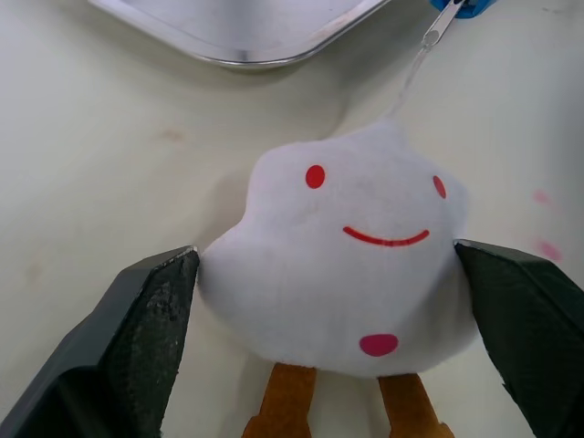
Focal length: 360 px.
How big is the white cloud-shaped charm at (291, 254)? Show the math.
Real size ~ 7.1 cm
Edges: (201, 261), (452, 243)
Apparent size = sqrt((452 - 201)**2 + (261 - 243)**2) = 252 px
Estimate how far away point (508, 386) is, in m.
0.082
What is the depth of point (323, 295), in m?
0.091
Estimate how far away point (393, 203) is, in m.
0.097
